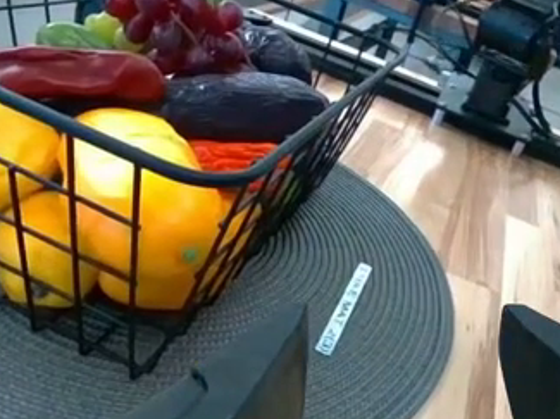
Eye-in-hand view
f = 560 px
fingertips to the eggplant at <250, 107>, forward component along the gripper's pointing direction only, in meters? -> 0.211 meters
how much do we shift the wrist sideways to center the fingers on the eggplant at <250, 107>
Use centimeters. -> left by 7.2 centimeters
